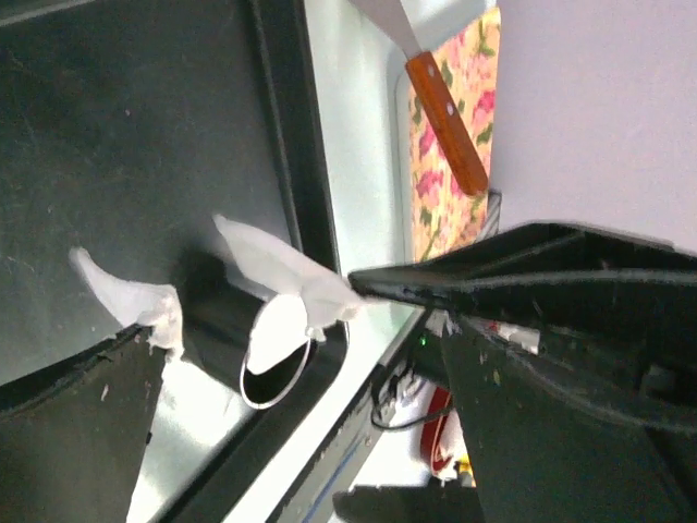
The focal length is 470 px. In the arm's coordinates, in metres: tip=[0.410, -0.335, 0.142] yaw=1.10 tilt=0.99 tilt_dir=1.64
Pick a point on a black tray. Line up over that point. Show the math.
Black tray: at (63, 124)
Where the gripper would land: (88, 234)
Offset right in the image: about -0.001 m
Offset up in the image: about 0.051 m
Image right, in the arm's axes = (cos(yaw), sin(yaw)) = (cos(1.10), sin(1.10)) = (0.454, 0.891)
Image up, in the arm's axes = (-sin(yaw), cos(yaw)) = (-0.891, 0.454)
Move = offset right * image right + offset up * image up = -0.001 * (0.454, 0.891) + 0.051 * (-0.891, 0.454) = (-0.046, 0.022) m
Goal = tip + move = (0.410, -0.335) + (-0.046, 0.022) = (0.364, -0.313) m
Length of the move = sqrt((-0.046)^2 + 0.022^2) = 0.051 m
Already lined up (within 0.02 m)? 0.051 >= 0.02, so no
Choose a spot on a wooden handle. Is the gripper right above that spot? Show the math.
Wooden handle: at (432, 92)
Where the gripper would land: (88, 234)
Offset right in the image: about 0.240 m
Offset up in the image: about 0.051 m
Image right, in the arm's axes = (cos(yaw), sin(yaw)) = (cos(1.10), sin(1.10)) = (0.454, 0.891)
Image up, in the arm's axes = (-sin(yaw), cos(yaw)) = (-0.891, 0.454)
Move = offset right * image right + offset up * image up = 0.240 * (0.454, 0.891) + 0.051 * (-0.891, 0.454) = (0.064, 0.237) m
Goal = tip + move = (0.410, -0.335) + (0.064, 0.237) = (0.474, -0.098) m
Length of the move = sqrt(0.064^2 + 0.237^2) = 0.245 m
Lined up (within 0.02 m)? 0.245 >= 0.02, so no
